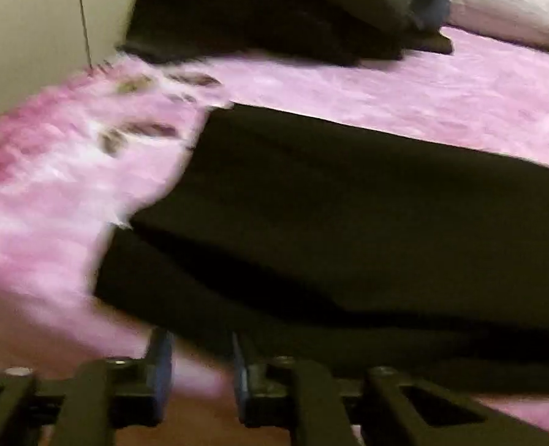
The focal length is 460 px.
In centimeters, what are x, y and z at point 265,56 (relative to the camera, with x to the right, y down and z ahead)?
(-0.7, -20.5, 55.1)

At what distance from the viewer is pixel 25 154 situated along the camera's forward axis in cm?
33.7

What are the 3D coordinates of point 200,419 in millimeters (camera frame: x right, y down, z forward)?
(-30, 82, 182)

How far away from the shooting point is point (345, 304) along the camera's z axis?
0.194 meters

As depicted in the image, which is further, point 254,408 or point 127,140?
point 127,140

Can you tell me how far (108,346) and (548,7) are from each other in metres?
1.092

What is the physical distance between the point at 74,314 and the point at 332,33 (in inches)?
17.90

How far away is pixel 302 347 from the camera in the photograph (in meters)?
0.186

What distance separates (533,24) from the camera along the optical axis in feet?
2.739

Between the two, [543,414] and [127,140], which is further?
[127,140]

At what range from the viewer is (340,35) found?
1.770 ft

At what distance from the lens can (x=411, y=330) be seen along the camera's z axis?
0.191 m

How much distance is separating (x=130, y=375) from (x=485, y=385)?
15.0cm

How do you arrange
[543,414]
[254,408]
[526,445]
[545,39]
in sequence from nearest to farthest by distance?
1. [526,445]
2. [254,408]
3. [543,414]
4. [545,39]

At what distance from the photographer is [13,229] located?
256 millimetres

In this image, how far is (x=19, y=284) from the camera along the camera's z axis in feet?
0.721

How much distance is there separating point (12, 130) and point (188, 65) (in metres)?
0.222

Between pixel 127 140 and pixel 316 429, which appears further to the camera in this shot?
pixel 127 140

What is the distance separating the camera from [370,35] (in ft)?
1.821

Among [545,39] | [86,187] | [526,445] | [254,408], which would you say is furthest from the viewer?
[545,39]

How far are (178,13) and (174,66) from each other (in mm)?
100

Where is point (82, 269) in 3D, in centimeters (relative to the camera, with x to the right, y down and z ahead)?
(-10.0, 2.4, 23.1)

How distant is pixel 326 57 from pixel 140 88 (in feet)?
0.740
